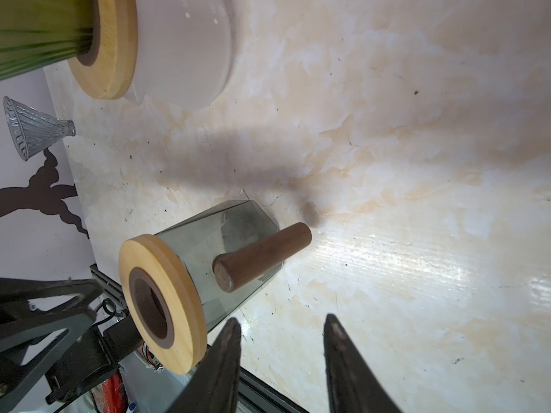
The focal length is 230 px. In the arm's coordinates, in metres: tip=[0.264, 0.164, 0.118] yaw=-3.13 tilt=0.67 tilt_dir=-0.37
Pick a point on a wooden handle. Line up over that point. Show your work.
Wooden handle: pixel (263, 255)
Going straight down, the gripper lands at: (360, 238)
Error right in the image ~ -0.040 m
Error up in the image ~ 0.002 m
Image right, in the arm's axes = (cos(yaw), sin(yaw)) = (cos(-3.13), sin(-3.13)) = (-1.000, -0.012)
Image up, in the arm's axes = (-sin(yaw), cos(yaw)) = (0.012, -1.000)
Move = error right * image right + error up * image up = -0.040 * (-1.000, -0.012) + 0.002 * (0.012, -1.000) = (0.040, -0.002) m
New position = tip + move = (0.264, 0.164) + (0.040, -0.002) = (0.304, 0.162) m
Distance to move = sqrt(0.040**2 + (-0.002)**2) = 0.040 m
Lined up before moving (within 0.02 m)? 0.040 >= 0.02, so no
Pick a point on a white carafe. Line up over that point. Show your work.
White carafe: pixel (180, 53)
Going straight down, the gripper lands at: (360, 238)
Error right in the image ~ -0.123 m
Error up in the image ~ 0.127 m
Image right, in the arm's axes = (cos(yaw), sin(yaw)) = (cos(-3.13), sin(-3.13)) = (-1.000, -0.012)
Image up, in the arm's axes = (-sin(yaw), cos(yaw)) = (0.012, -1.000)
Move = error right * image right + error up * image up = -0.123 * (-1.000, -0.012) + 0.127 * (0.012, -1.000) = (0.125, -0.126) m
New position = tip + move = (0.264, 0.164) + (0.125, -0.126) = (0.389, 0.038) m
Distance to move = sqrt(0.125**2 + (-0.126)**2) = 0.177 m
Lined up before moving (within 0.02 m)? 0.177 >= 0.02, so no
